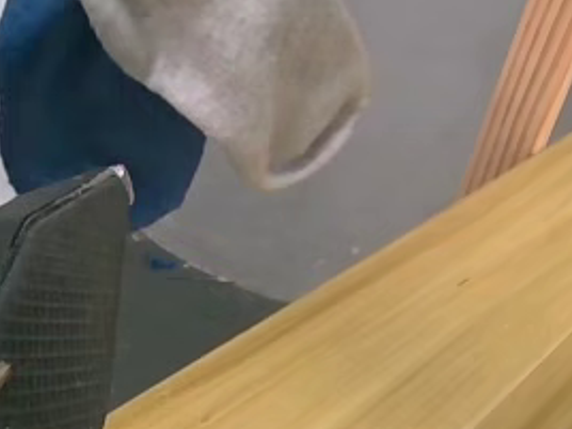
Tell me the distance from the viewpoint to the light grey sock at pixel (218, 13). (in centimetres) about 28.3 centimetres
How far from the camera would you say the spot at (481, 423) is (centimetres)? about 37.0 centimetres
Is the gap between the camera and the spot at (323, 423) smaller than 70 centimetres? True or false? true
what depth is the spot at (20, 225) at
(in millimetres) about 83 millimetres
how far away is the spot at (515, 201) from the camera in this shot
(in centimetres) about 49.4 centimetres
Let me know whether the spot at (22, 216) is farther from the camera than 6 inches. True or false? false
